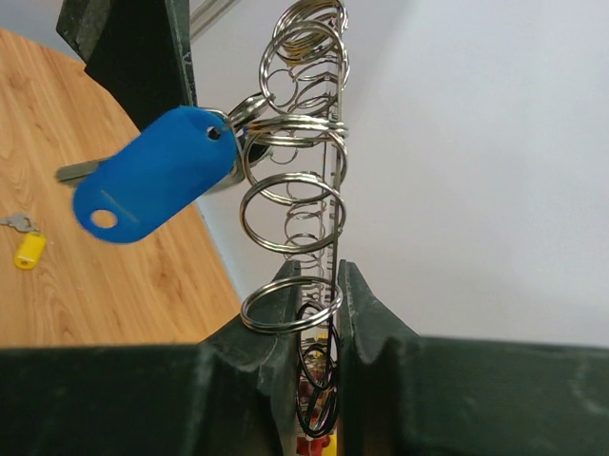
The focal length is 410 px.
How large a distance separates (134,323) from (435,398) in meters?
0.565

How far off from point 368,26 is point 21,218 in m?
0.595

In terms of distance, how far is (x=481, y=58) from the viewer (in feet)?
2.059

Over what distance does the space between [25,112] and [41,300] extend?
0.280 metres

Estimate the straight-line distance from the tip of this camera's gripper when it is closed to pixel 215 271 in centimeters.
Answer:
61.4

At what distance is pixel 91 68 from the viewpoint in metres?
0.153

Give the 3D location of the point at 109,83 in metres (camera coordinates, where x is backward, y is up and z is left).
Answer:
(-0.152, 0.054, 0.072)

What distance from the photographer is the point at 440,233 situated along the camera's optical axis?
25.40 inches

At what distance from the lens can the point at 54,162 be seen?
0.563 meters

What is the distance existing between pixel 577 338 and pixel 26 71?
2.912ft

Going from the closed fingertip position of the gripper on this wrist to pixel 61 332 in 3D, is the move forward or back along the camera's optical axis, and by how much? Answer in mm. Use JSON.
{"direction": "forward", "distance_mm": 300}

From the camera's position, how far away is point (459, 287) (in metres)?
0.632

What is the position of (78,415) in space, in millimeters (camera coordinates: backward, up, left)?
(-31, -14, 17)

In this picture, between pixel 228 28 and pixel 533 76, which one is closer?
pixel 533 76

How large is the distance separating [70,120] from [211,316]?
0.374 m

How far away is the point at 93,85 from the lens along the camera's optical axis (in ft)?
2.371

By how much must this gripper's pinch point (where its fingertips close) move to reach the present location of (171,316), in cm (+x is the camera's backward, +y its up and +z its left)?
(-44.7, -11.1, 19.0)

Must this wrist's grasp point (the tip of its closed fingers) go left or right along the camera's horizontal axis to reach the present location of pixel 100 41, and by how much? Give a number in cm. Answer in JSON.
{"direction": "left", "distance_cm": 7.2}

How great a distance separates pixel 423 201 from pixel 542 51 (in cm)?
28.3

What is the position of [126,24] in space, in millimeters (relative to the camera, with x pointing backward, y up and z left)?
(-139, 69, 60)

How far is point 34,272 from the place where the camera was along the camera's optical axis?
18.12 inches

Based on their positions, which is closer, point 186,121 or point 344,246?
point 186,121

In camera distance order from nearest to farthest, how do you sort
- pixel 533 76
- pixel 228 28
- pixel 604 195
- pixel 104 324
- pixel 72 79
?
pixel 104 324
pixel 604 195
pixel 533 76
pixel 72 79
pixel 228 28

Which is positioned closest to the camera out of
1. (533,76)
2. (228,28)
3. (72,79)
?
(533,76)

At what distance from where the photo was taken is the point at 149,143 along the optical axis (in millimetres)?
100

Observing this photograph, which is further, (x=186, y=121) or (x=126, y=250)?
(x=126, y=250)

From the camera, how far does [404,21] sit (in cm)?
67.5
